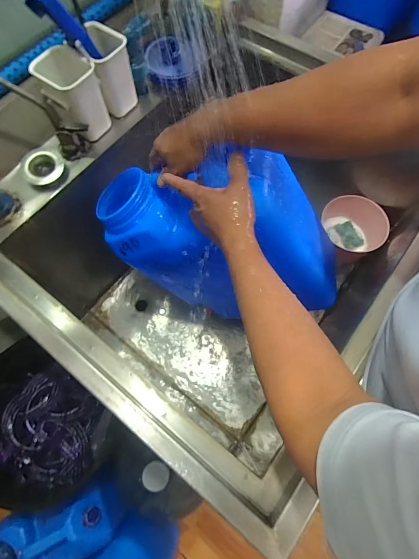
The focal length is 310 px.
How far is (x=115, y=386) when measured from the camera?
1.293ft

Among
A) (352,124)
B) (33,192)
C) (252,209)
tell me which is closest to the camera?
(352,124)

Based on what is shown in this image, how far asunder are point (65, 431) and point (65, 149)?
619 mm

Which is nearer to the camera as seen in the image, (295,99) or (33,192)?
(295,99)

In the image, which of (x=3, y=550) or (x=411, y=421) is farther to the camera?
(x=3, y=550)

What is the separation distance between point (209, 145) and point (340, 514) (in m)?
0.373

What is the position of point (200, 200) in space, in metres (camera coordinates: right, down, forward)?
(-0.012, -0.103, 0.409)

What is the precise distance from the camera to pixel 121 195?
561 mm

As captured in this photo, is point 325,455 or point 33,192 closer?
point 325,455

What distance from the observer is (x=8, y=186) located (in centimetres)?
52.8

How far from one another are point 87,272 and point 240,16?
2.186 feet

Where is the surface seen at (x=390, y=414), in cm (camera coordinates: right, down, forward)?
(12.3, 9.2, 21.3)

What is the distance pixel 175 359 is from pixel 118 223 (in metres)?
0.400

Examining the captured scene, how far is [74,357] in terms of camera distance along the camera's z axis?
0.408 metres

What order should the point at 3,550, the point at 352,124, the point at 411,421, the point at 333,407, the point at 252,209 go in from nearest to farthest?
the point at 411,421, the point at 333,407, the point at 352,124, the point at 252,209, the point at 3,550

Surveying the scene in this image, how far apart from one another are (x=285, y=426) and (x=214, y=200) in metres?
0.264

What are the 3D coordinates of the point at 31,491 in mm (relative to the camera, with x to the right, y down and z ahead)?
(-404, 481, 711)

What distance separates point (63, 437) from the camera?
73.1 centimetres

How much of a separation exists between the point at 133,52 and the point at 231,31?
219 millimetres

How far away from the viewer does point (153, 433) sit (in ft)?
1.208

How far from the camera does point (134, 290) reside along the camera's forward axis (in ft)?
2.852

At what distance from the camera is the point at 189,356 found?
2.621 feet

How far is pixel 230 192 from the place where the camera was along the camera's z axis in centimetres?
39.2
